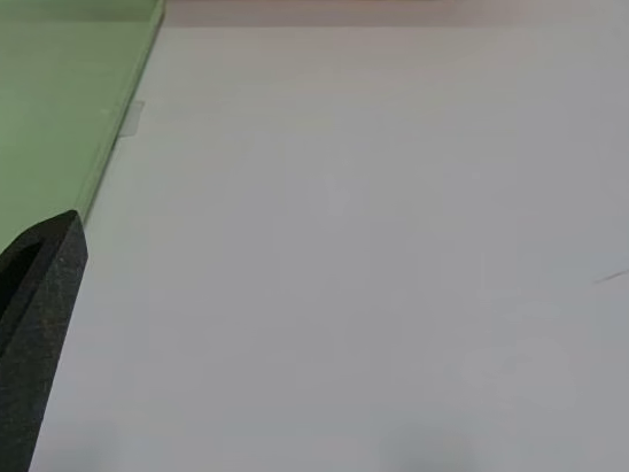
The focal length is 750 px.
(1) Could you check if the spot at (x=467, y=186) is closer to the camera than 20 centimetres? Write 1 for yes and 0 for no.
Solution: 0
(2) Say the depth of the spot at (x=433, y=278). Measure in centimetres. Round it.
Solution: 27 centimetres
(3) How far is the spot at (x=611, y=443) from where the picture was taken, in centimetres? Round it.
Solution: 21 centimetres
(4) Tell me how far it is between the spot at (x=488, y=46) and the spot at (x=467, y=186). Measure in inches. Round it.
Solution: 5 inches
